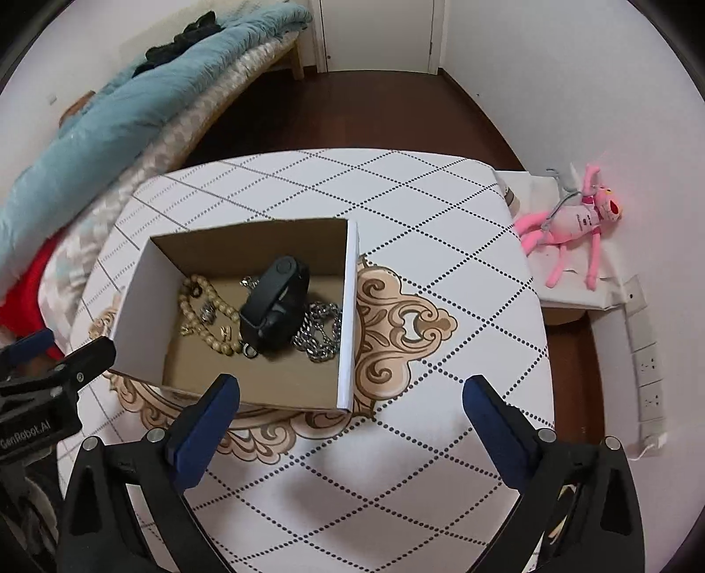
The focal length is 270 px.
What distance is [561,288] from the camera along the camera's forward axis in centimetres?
49.1

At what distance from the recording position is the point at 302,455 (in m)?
0.176

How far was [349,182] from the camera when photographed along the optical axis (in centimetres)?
29.3

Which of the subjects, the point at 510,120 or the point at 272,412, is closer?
the point at 272,412

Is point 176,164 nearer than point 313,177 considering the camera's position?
No

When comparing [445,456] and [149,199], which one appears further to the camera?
[149,199]

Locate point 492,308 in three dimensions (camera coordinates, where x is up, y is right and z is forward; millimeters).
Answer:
(-8, 126, 219)

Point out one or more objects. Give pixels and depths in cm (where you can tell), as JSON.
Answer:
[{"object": "pink plush toy", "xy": [573, 221], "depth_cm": 48.9}, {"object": "wooden bead bracelet", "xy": [207, 309]}, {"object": "silver chain", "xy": [322, 329]}, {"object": "black wristband", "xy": [276, 304], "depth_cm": 17.7}]

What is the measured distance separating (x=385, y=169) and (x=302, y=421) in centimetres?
28.6

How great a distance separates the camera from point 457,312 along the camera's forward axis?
0.220 m

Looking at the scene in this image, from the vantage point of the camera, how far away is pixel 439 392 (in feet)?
0.631

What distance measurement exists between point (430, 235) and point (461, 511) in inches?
9.85

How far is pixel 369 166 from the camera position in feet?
0.999

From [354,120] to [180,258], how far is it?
4.205ft

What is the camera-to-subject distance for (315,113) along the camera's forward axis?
1.204 m

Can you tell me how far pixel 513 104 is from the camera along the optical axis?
0.781 metres

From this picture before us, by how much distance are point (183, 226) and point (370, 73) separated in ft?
6.748

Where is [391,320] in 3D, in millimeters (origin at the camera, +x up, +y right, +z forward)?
(-17, 33, 219)
